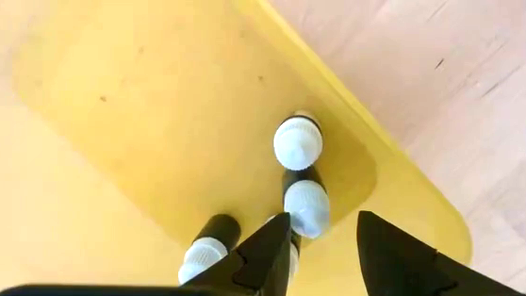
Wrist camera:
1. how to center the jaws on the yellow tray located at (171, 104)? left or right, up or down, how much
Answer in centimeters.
6.3 cm left; 3.7 cm up
